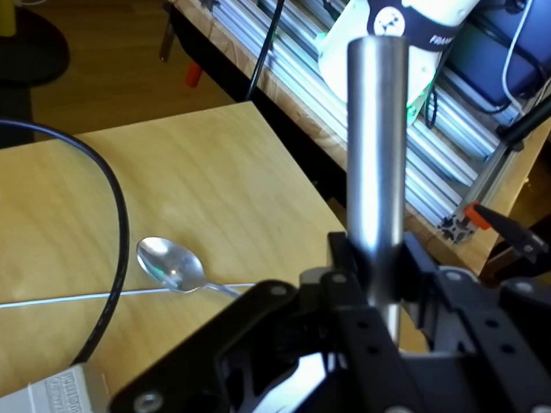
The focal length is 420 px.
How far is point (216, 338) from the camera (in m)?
0.099
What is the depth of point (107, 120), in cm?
129.9
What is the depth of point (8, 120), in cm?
37.3
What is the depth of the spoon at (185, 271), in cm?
37.0
